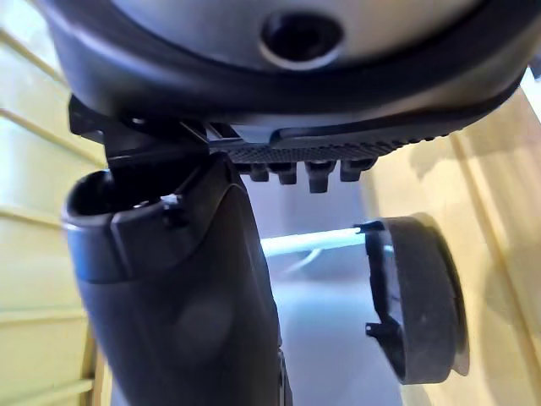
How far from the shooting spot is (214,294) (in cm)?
6.1

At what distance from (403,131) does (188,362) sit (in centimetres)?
7.7

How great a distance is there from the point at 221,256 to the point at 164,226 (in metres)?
0.02

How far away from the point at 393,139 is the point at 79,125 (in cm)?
8.5

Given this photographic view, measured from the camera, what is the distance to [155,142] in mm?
62

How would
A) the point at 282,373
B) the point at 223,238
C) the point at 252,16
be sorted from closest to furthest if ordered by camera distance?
the point at 252,16
the point at 223,238
the point at 282,373

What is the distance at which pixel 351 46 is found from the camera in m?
0.05

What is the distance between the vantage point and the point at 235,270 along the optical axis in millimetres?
67

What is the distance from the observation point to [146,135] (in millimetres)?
62

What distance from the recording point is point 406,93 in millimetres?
53

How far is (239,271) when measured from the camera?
2.68 inches

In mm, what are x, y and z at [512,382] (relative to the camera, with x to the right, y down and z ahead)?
(143, 106, 149)

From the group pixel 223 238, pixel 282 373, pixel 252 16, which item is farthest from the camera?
pixel 282 373

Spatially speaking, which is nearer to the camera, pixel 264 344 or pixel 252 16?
pixel 252 16

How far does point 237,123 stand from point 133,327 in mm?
51

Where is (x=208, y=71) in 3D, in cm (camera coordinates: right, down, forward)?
(-1.3, -2.7, 4.9)

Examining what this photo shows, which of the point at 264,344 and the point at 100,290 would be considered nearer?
the point at 100,290

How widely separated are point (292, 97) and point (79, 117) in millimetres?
55

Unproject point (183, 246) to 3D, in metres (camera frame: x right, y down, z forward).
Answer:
(-0.020, 0.008, 0.054)

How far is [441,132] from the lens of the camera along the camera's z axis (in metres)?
0.07

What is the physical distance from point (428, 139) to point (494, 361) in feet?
0.58

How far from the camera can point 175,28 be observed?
44 mm
